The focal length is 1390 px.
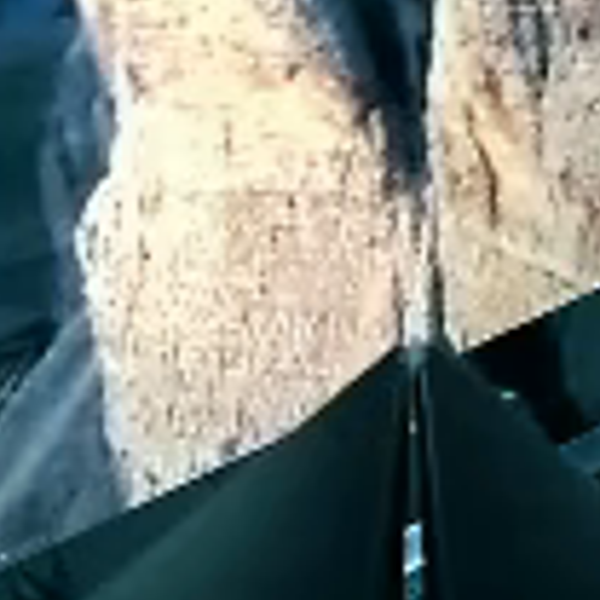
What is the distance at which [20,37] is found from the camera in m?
0.356

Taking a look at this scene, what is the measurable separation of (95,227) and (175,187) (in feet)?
0.082

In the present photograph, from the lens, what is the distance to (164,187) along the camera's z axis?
0.373 metres

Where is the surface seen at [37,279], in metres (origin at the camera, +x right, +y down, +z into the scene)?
(-0.067, -0.005, 0.359)

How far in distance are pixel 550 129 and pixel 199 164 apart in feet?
0.387

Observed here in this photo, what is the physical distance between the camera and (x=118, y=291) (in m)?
0.368

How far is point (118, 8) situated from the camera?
367 mm

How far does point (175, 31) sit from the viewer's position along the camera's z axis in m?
0.374

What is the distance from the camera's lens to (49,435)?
1.183 feet

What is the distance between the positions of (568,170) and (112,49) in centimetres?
15.0

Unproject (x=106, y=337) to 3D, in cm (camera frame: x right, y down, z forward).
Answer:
(-5.0, 1.0, 36.7)

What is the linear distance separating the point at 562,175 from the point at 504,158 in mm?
22

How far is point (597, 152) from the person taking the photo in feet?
1.426

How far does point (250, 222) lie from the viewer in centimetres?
38.4

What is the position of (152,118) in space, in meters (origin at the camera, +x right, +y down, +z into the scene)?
(-0.039, -0.049, 0.371)

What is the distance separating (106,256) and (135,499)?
0.209ft

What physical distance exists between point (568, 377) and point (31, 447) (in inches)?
6.62

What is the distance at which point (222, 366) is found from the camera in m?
0.380
